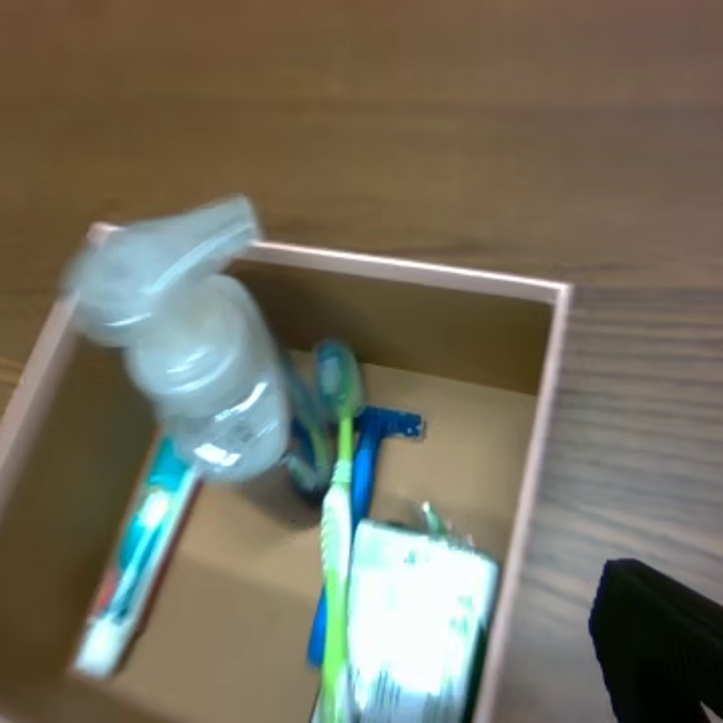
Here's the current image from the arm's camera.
Q: Is the green toothbrush at [334, 360] found on the right side of the jaws from the camera's view? Answer yes or no.
A: Yes.
Q: Forward distance along the gripper's pointing direction, fingertips to the green toothbrush at [334, 360] in millimetres?
A: The green toothbrush at [334, 360] is 197 mm ahead.
